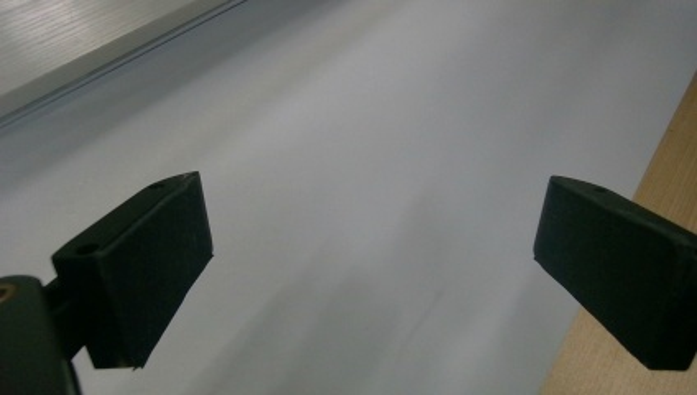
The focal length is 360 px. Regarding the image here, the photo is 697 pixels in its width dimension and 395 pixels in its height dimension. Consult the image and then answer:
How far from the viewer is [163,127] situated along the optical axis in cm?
17.8

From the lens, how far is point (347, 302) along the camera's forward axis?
0.137 m

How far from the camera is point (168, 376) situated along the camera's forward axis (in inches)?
4.74

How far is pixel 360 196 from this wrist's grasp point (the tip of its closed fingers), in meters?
0.049

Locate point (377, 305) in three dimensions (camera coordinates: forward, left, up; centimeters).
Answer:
(13.7, -1.1, -4.1)

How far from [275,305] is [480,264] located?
0.084 metres

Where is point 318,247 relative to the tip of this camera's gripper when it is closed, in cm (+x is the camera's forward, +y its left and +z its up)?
(3.5, 2.2, -1.3)

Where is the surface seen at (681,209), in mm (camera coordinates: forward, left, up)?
(167, -156, -6)

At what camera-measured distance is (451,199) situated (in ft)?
0.537

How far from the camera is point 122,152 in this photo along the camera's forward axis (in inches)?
6.66

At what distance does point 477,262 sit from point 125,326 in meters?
0.125

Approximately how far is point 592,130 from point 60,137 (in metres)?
0.273

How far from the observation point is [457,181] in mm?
169

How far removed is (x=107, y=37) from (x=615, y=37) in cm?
31.1

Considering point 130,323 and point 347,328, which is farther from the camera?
point 347,328

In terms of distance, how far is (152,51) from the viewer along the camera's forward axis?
20.6 cm

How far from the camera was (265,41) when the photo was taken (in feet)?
0.712

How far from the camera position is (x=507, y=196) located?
0.544 feet

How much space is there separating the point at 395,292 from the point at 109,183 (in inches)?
5.31

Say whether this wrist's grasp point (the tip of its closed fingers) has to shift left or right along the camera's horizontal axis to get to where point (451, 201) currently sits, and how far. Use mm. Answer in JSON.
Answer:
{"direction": "right", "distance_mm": 37}

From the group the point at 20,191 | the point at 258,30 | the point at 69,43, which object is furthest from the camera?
the point at 258,30

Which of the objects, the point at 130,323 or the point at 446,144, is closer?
the point at 130,323

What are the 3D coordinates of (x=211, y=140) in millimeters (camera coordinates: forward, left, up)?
(175, 68, 28)

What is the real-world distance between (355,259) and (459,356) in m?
0.052

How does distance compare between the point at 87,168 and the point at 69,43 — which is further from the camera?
the point at 69,43

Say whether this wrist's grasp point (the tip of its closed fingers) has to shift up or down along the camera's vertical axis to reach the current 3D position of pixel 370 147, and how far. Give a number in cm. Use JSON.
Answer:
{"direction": "up", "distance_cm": 3.3}

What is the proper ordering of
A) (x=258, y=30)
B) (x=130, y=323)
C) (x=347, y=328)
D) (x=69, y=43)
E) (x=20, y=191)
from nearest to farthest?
1. (x=130, y=323)
2. (x=347, y=328)
3. (x=20, y=191)
4. (x=69, y=43)
5. (x=258, y=30)
